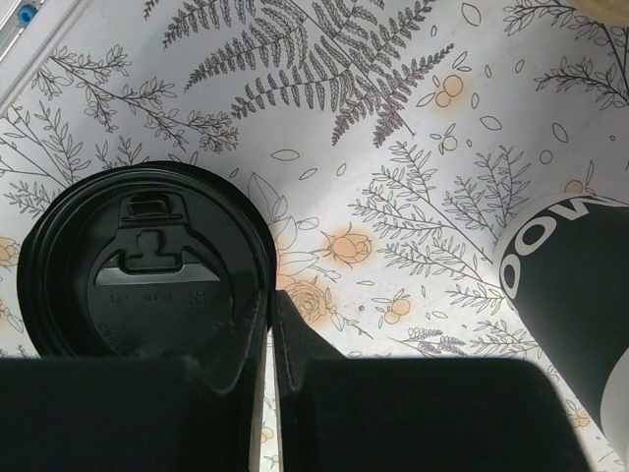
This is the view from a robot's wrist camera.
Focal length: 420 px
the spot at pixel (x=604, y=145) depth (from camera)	8 inches
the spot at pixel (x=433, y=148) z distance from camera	8 inches
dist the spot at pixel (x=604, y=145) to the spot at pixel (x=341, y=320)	6 inches
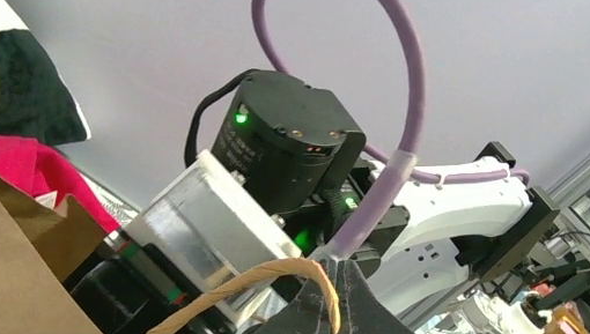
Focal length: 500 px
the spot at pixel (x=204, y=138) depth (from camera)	31 inches
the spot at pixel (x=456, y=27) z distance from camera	27 inches
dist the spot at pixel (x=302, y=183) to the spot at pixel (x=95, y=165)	26 inches
